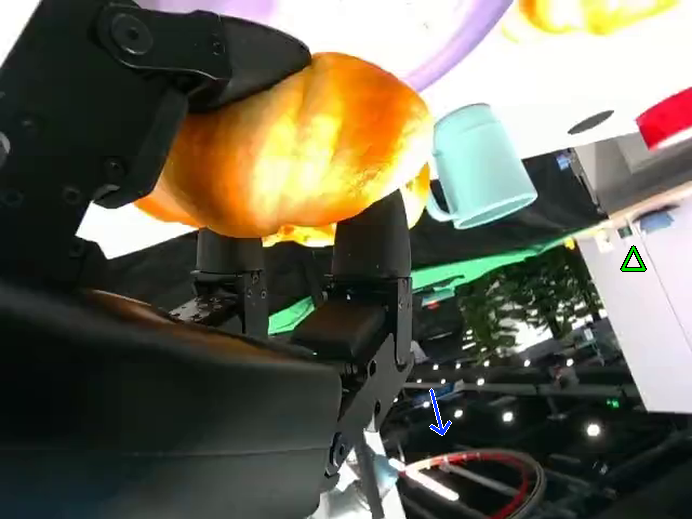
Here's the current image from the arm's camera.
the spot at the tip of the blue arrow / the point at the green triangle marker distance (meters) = 2.95
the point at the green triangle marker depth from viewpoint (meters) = 2.45
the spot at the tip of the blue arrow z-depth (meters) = 4.63
